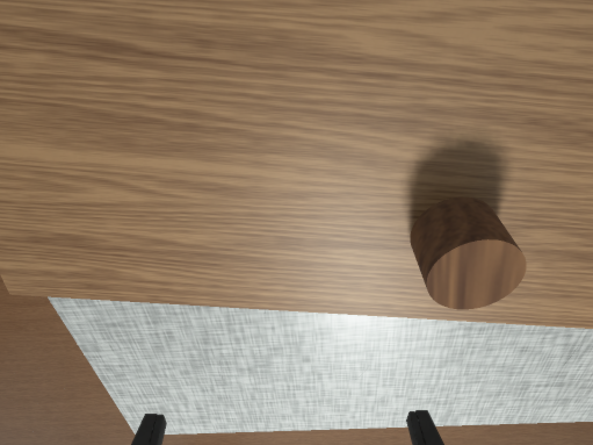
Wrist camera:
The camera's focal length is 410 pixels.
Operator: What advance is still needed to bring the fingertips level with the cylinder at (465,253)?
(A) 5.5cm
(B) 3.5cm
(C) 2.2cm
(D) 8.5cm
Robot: (D)
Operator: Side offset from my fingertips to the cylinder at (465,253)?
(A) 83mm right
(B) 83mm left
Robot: (A)
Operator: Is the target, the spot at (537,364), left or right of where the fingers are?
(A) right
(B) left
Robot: (A)
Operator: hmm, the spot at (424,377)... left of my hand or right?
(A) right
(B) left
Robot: (A)
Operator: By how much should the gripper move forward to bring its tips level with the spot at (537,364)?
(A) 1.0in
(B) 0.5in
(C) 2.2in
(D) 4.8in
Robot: (D)
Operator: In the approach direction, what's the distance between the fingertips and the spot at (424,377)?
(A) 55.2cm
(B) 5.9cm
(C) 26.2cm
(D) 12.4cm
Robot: (D)
